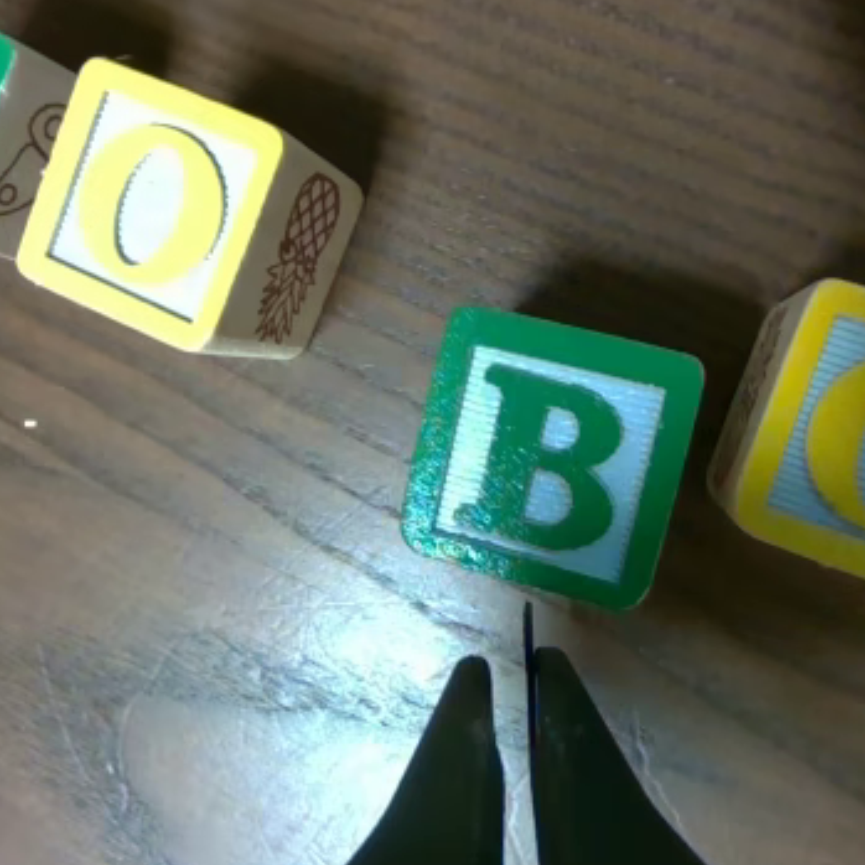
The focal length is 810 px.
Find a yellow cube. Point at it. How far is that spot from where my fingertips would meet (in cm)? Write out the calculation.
Where the fingertips would meet: pixel (491, 728), depth ≈ 9.5 cm
Yellow cube: pixel (194, 214), depth ≈ 9.8 cm
Ahead = object depth - fingertip depth = 9.8 - 9.5 = 0.3 cm
Right of the fingertips ≈ -3.6 cm
Down from the fingertips ≈ -6.2 cm
Straight-line distance = √(ahead² + right² + down²) = √(0.3² + (-3.6)² + (-6.2)²) = 7.2 cm
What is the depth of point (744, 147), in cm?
11.5
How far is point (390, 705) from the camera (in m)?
0.129
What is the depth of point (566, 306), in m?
0.121
